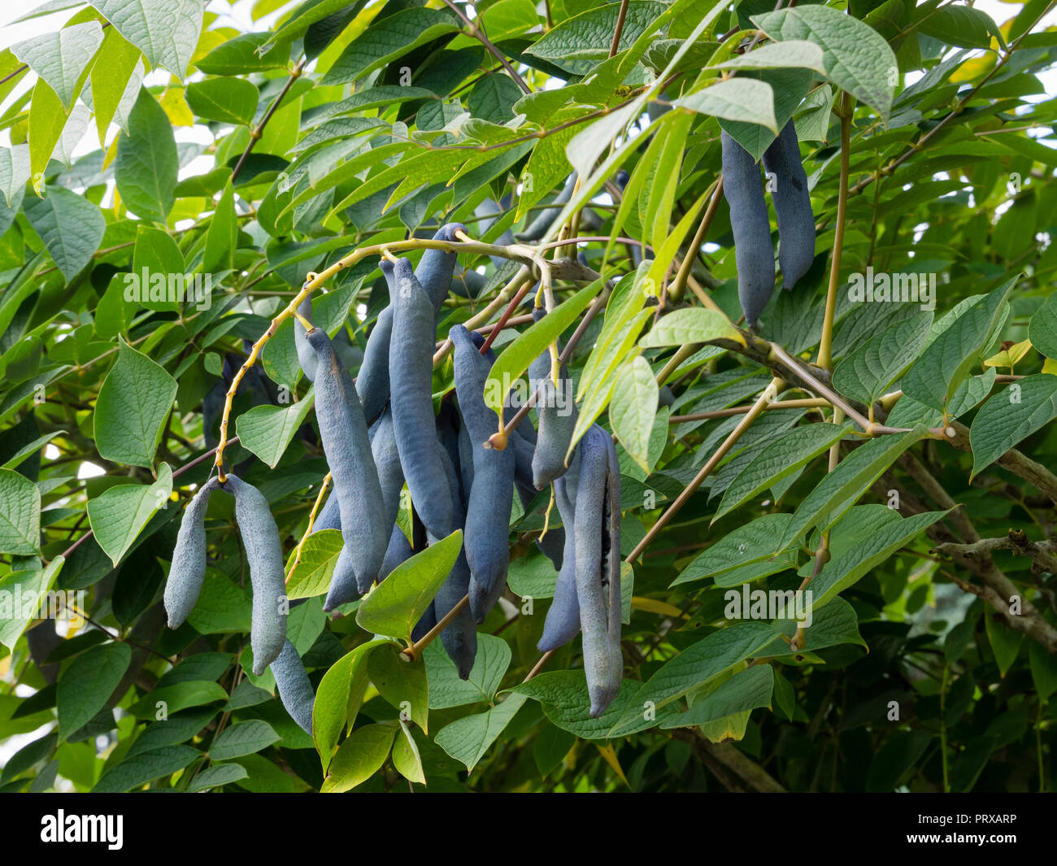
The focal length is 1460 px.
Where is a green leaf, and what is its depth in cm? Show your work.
Position in the image: (697, 666)
Opposite edges: (612, 728), (767, 624)
Apparent size = √((767 − 612)² + (728 − 624)²) = 187 px
True size ≈ 6.8 cm
Depth = focal length × true size ÷ apparent size = 1460 × 6.8 ÷ 187 = 53.1 cm
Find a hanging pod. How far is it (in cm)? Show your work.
Position in the image: (485, 479)
Opposite edges: (461, 324), (482, 620)
Apparent size = √((482 − 461)² + (620 − 324)²) = 297 px
True size ≈ 9.5 cm
Depth = focal length × true size ÷ apparent size = 1460 × 9.5 ÷ 297 = 46.7 cm
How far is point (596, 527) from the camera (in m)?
0.456
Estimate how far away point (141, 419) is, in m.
0.596
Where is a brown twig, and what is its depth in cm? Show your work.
Position in the image: (267, 117)
Opposite edges: (232, 182), (303, 57)
Apparent size = √((303 − 232)² + (182 − 57)²) = 144 px
True size ≈ 7.4 cm
Depth = focal length × true size ÷ apparent size = 1460 × 7.4 ÷ 144 = 75.0 cm
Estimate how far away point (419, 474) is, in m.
0.467
